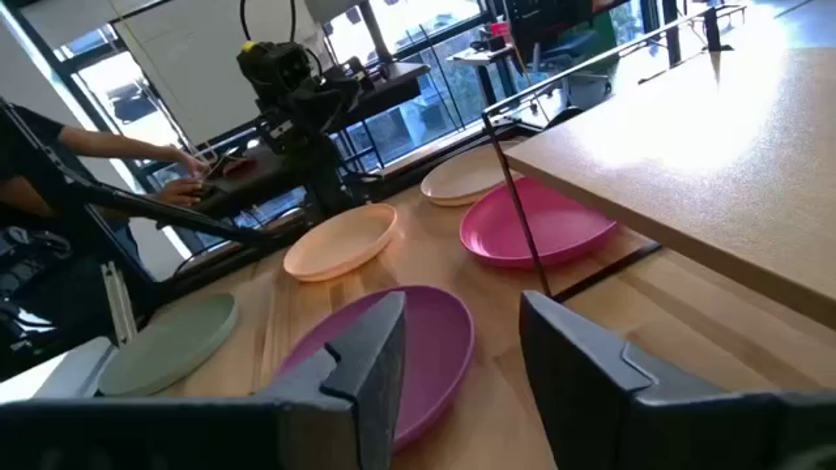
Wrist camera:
To line the tool tip up with the purple plate near [439, 320], do you move up or down in the image?
I'd say down.
After a 0.56 m push forward along its pointing axis, is the end effector still shy of the purple plate near [439, 320]?
no
